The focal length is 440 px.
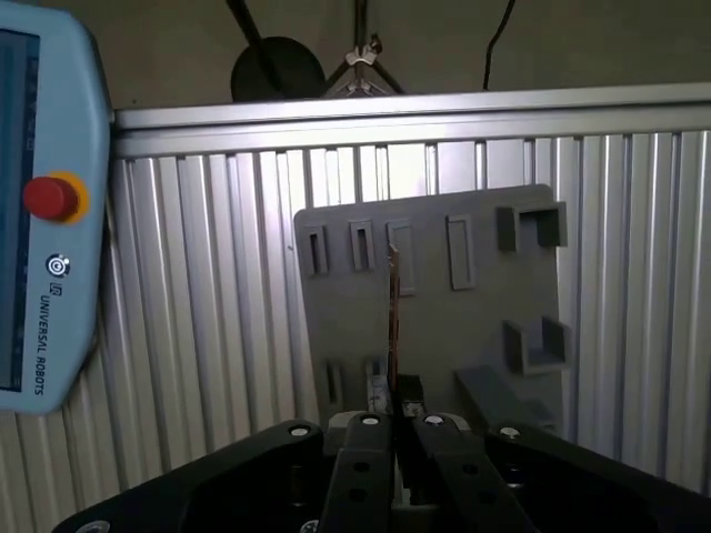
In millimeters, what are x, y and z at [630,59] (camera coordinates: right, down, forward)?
(707, -546, 1119)

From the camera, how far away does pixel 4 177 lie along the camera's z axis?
307 mm

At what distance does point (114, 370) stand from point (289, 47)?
2.978 ft

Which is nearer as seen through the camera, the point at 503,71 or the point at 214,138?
the point at 214,138

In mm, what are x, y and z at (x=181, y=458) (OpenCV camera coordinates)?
(-150, 161, 375)

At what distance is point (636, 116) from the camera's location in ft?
1.14

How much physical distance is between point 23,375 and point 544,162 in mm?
436

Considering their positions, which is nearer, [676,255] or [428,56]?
[676,255]

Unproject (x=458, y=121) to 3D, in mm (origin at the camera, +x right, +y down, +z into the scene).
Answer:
(80, -118, 344)

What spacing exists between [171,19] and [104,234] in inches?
38.66

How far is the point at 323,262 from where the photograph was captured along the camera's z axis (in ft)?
1.10

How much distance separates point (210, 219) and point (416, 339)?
0.19m

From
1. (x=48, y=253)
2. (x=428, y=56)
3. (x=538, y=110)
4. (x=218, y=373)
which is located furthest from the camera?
(x=428, y=56)

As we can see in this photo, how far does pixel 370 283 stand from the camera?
1.150 feet

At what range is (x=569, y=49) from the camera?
1.11m

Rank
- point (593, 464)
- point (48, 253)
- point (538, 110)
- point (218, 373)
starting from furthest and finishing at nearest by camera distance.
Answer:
point (218, 373) > point (538, 110) > point (48, 253) > point (593, 464)

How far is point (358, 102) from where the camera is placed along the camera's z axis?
1.113 feet

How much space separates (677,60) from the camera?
1126mm

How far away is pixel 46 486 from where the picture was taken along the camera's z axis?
378 millimetres

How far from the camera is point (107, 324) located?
0.36 m

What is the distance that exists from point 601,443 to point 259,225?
0.35 meters

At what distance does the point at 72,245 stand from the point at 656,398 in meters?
0.48

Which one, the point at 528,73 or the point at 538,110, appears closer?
the point at 538,110
